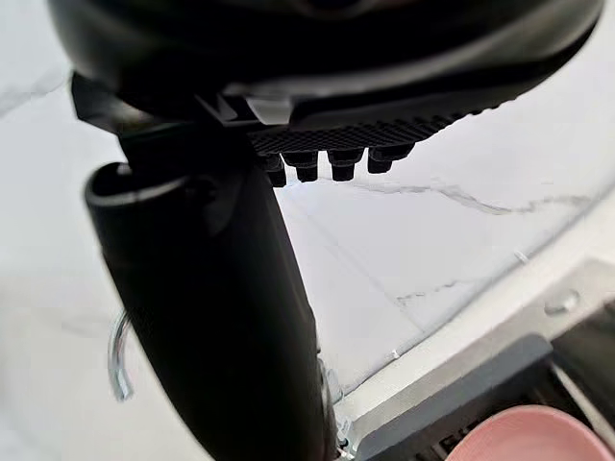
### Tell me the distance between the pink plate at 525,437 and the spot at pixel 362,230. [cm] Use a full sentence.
The distance from the pink plate at 525,437 to the spot at pixel 362,230 is 28.1 centimetres.

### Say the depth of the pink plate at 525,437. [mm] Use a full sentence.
Relative to the camera, the pink plate at 525,437 sits at a depth of 209 millimetres.

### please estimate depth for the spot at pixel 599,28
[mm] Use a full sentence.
The estimated depth of the spot at pixel 599,28 from the camera is 329 millimetres.

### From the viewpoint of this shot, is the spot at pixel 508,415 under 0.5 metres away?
Yes

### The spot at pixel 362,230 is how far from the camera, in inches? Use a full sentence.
From the lens, the spot at pixel 362,230 is about 16.9 inches away.

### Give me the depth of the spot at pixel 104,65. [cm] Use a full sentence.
The range from the camera to the spot at pixel 104,65 is 4.6 centimetres.

